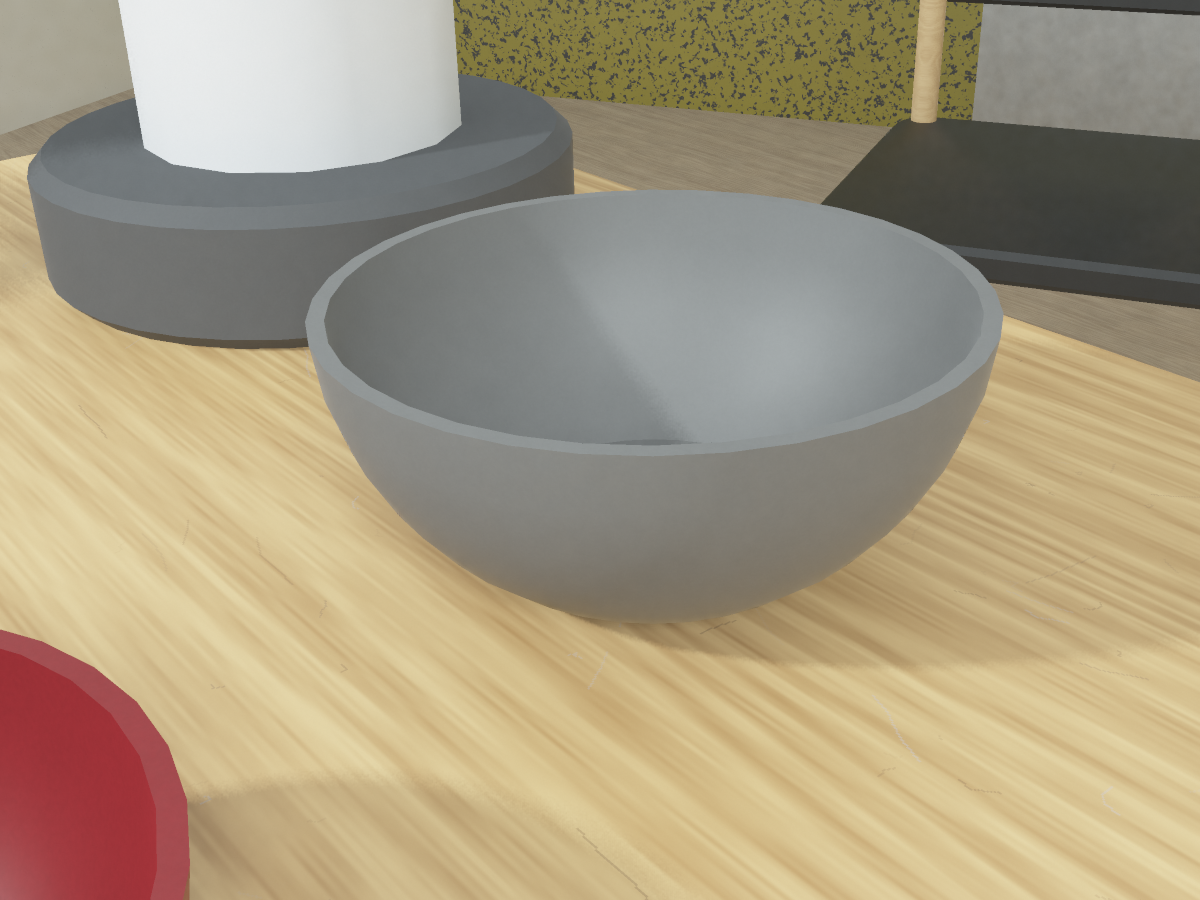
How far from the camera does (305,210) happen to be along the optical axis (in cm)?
32.6

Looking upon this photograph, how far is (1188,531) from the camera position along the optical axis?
10.20 inches

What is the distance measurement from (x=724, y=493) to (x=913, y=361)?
7.9 cm

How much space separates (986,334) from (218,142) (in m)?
0.205

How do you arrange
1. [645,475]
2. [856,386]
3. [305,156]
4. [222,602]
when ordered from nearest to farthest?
[645,475] < [222,602] < [856,386] < [305,156]

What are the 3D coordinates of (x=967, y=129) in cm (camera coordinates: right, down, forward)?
(40.0, -34.9, 156.4)

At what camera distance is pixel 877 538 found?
8.68 inches

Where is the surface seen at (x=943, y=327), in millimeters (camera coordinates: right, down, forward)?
(60, -21, 250)

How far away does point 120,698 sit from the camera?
157 millimetres

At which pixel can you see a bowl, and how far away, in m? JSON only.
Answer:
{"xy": [653, 368], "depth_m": 0.289}

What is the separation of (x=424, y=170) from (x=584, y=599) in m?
0.165

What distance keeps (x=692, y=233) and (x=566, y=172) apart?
0.098 m

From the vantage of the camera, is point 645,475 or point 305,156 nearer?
point 645,475

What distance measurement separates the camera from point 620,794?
20.1 cm

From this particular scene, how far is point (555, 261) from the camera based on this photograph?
0.939ft

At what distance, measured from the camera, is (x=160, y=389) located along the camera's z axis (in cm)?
32.3

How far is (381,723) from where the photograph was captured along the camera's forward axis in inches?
8.51

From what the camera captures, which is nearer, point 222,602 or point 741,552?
point 741,552
